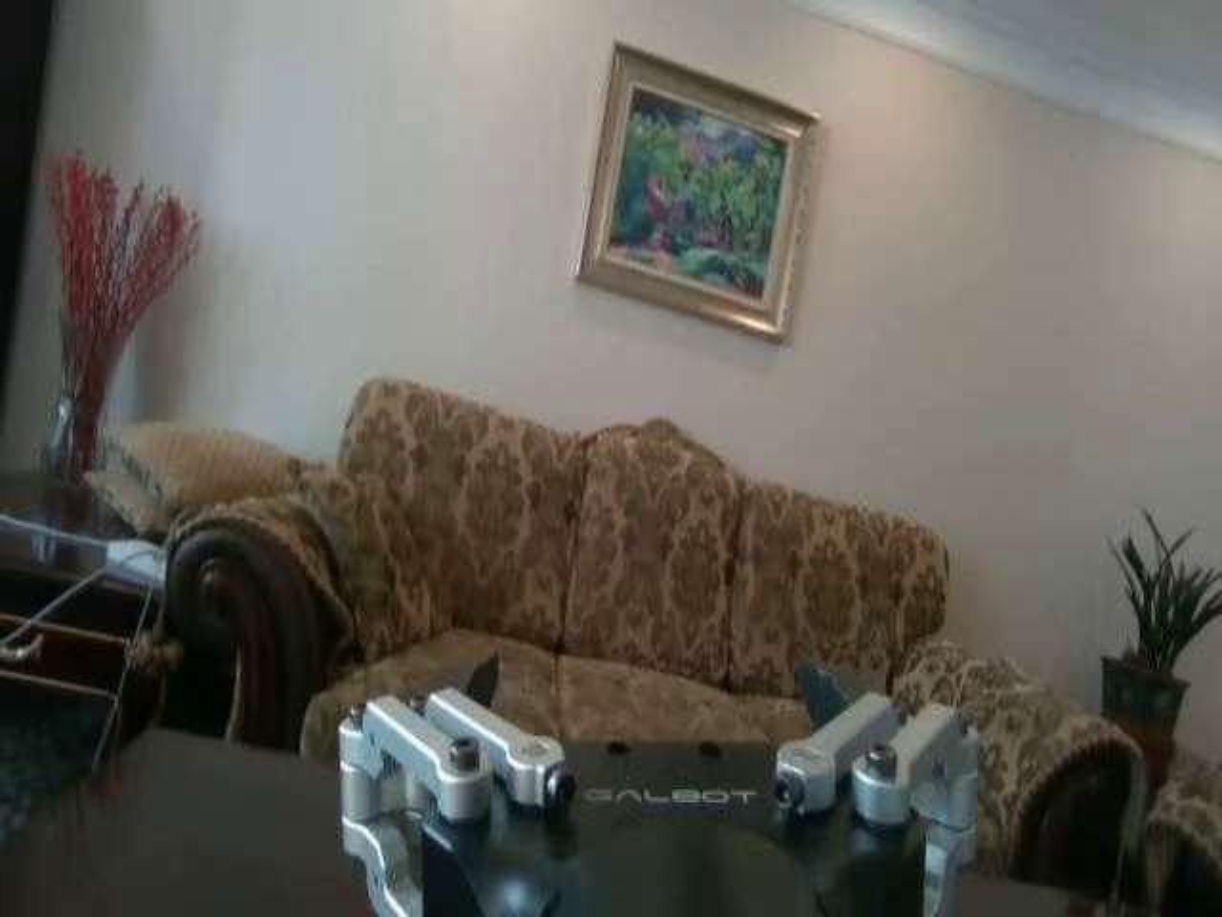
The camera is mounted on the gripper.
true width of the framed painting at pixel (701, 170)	0.78 metres.
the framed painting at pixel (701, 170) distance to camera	2.26 metres.
